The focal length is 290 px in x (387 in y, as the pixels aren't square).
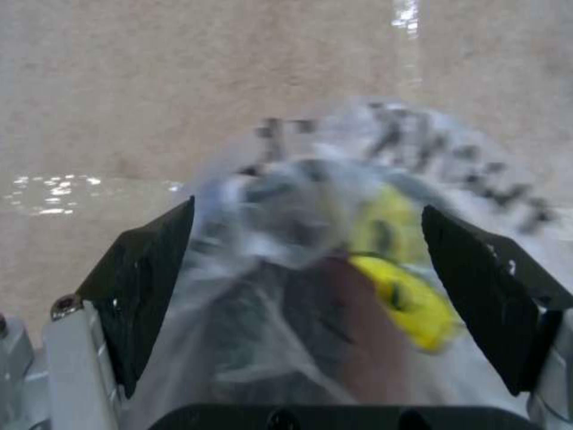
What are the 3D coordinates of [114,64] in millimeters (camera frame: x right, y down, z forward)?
(-244, -161, 415)

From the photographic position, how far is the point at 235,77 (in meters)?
0.430

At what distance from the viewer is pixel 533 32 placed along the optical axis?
0.558m

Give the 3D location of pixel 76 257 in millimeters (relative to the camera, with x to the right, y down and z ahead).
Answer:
(-281, 42, 390)

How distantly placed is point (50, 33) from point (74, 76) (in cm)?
5.9

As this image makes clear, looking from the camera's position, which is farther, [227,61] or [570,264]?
[570,264]

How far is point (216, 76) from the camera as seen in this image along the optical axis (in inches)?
16.77

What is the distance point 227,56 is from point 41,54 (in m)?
0.261

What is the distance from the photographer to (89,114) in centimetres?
41.1

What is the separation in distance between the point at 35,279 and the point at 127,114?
202 millimetres

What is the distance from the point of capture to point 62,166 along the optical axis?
40.1 centimetres

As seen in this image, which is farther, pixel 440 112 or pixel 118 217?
pixel 440 112

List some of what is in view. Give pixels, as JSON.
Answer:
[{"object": "bag", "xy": [382, 137]}]

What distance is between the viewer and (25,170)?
1.293 ft

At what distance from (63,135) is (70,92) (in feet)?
0.156

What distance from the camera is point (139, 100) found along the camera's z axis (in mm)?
416

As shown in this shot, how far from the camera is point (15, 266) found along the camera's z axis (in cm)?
37.8
